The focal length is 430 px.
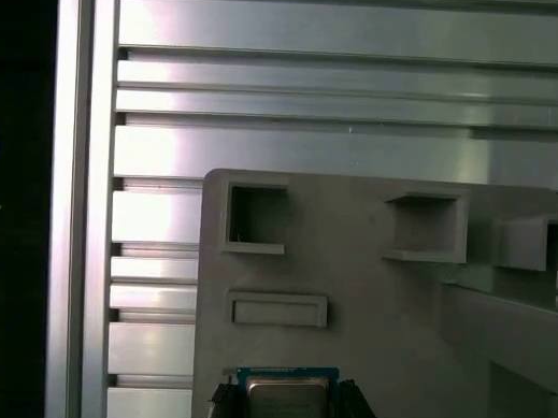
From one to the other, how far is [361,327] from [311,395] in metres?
0.11

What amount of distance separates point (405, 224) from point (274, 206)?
7.9cm

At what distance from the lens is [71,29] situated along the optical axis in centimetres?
25.8

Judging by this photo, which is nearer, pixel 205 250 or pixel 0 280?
pixel 205 250

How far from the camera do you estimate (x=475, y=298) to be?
0.21 meters

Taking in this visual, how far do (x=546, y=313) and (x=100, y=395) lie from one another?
23.8cm

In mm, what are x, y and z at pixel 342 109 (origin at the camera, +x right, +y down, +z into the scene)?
(39, -61, 266)

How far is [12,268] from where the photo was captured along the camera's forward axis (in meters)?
1.06

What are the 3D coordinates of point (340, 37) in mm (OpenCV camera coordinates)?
(38, -106, 268)

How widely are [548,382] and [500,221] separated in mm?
127

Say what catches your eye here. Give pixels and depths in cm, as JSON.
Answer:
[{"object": "single grey fixture plate", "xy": [371, 292], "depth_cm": 25.3}]

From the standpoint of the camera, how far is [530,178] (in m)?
0.27

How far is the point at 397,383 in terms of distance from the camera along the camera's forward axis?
251 millimetres

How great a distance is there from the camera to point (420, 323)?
0.25 m

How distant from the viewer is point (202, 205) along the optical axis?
0.25m

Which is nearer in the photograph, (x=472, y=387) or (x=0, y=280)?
(x=472, y=387)

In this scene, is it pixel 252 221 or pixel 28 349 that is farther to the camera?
pixel 28 349

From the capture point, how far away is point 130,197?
0.836ft
